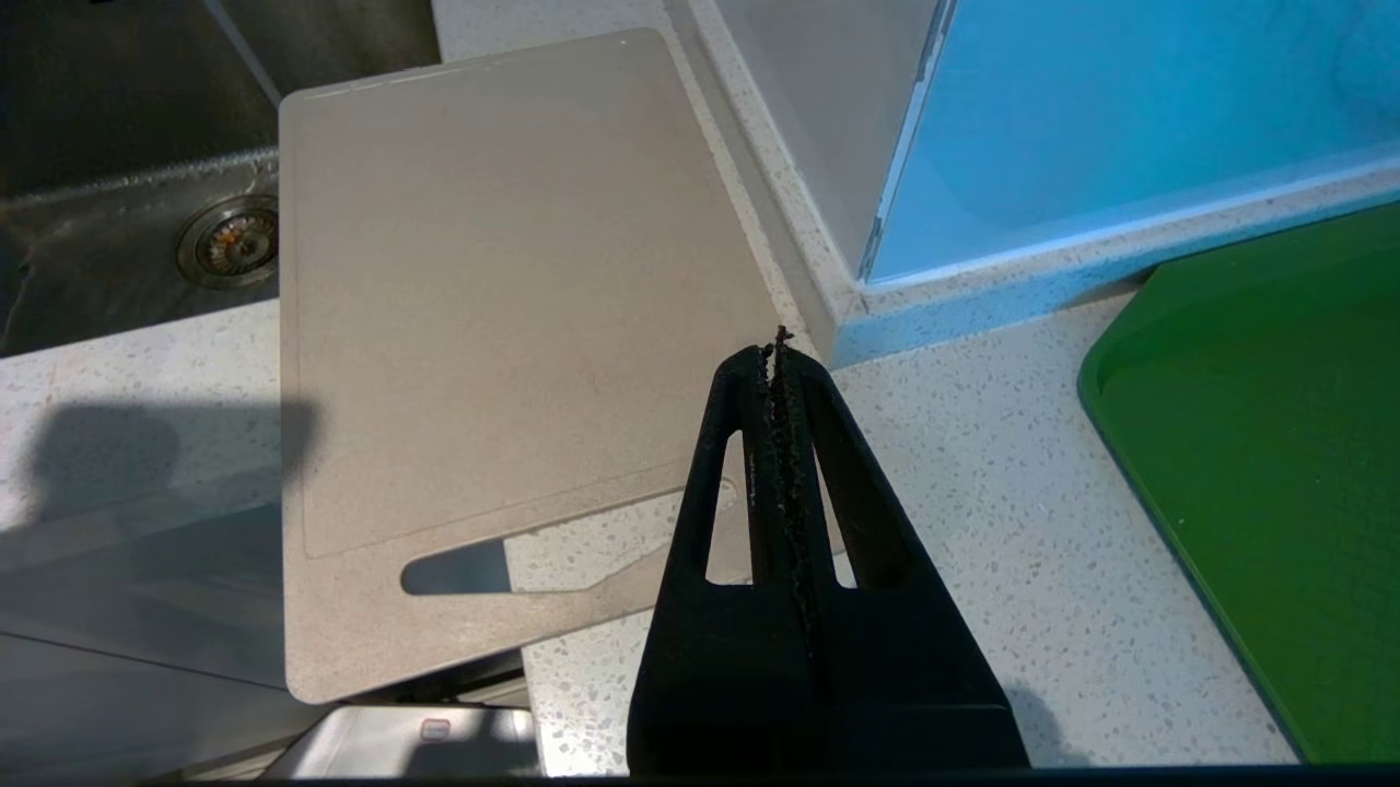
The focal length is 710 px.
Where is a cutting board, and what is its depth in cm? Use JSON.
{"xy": [491, 295], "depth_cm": 37.1}
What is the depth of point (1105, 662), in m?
0.29
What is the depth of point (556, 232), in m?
0.39
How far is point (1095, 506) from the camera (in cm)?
32.0
